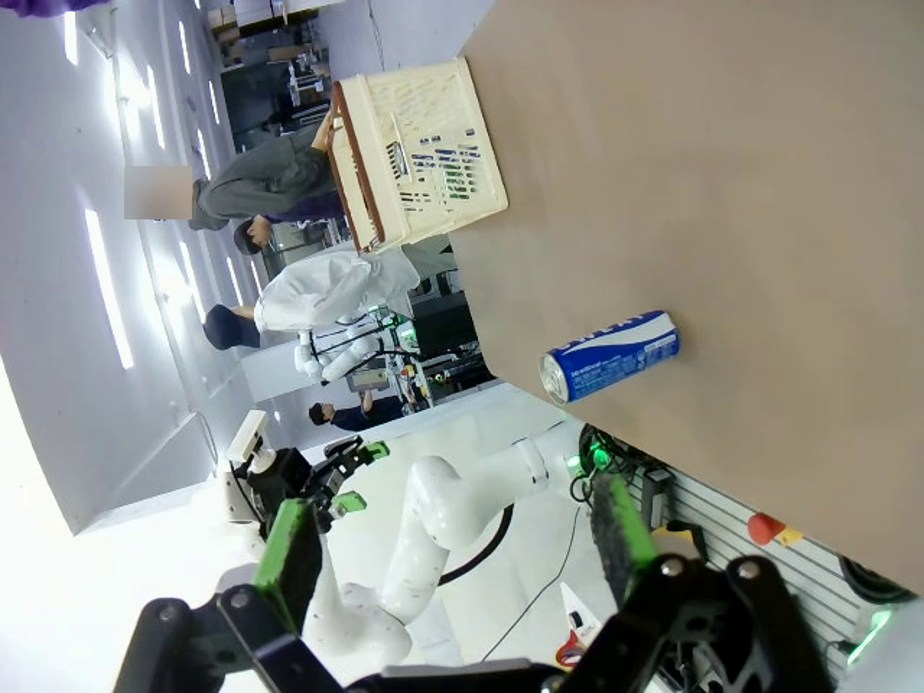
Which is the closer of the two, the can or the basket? The can is closer.
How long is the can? It measures roughly 14.0 centimetres.
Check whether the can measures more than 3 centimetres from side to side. yes
